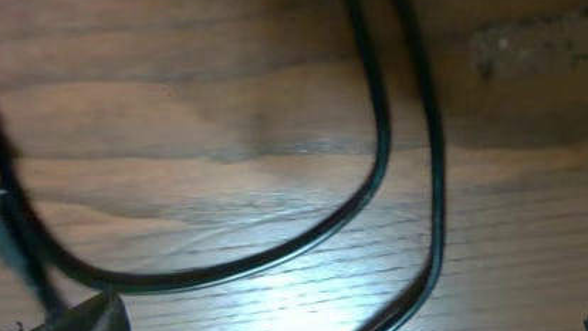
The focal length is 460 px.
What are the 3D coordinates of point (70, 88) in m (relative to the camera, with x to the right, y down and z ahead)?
(-0.071, -0.025, 0.157)

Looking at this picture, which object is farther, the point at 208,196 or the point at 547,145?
the point at 208,196

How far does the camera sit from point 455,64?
5.23 inches

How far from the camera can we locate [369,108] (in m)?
0.140

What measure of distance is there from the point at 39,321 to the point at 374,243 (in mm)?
125

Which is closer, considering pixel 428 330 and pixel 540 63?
pixel 540 63

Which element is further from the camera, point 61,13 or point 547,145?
point 61,13

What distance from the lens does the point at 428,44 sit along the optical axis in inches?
5.24

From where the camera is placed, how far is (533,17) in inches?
4.97

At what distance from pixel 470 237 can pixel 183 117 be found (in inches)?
3.91

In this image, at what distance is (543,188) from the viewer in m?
0.135

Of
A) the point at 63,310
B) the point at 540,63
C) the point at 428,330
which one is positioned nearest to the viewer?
the point at 540,63

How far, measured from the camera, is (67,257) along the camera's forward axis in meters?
0.169

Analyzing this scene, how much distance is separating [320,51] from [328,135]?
2.6cm

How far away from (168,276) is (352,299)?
0.064 m

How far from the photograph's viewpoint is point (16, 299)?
176mm

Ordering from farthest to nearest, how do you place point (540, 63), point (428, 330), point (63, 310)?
point (63, 310) > point (428, 330) > point (540, 63)

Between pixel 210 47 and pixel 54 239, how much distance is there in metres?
0.087

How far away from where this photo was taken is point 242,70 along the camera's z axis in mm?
145

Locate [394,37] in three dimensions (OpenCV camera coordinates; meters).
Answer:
(0.030, -0.038, 0.135)

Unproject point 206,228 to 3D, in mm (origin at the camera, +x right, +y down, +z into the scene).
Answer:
(-28, 21, 158)

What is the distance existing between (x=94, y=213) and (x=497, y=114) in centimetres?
13.6

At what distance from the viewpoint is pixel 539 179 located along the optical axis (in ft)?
0.441
